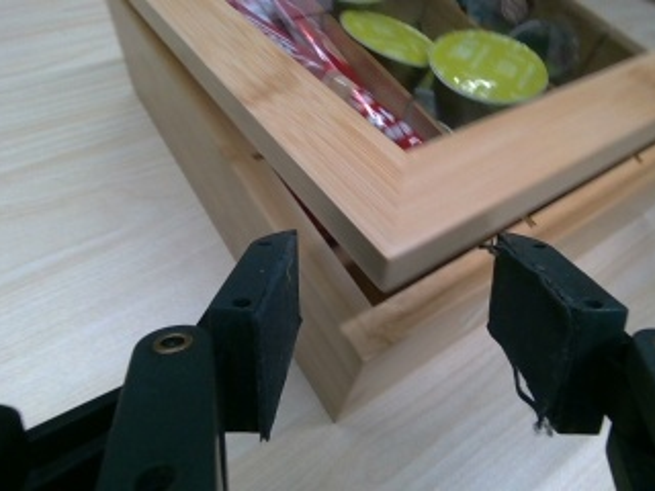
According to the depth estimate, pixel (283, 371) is 9 cm from the camera.
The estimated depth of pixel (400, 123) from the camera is 17 cm.
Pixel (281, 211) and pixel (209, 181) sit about 6 cm from each other.
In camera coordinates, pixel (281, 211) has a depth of 14 cm.
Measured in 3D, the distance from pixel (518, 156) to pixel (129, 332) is 17 cm.
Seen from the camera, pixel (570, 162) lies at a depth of 10 cm.
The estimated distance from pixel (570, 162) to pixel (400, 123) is 8 cm.
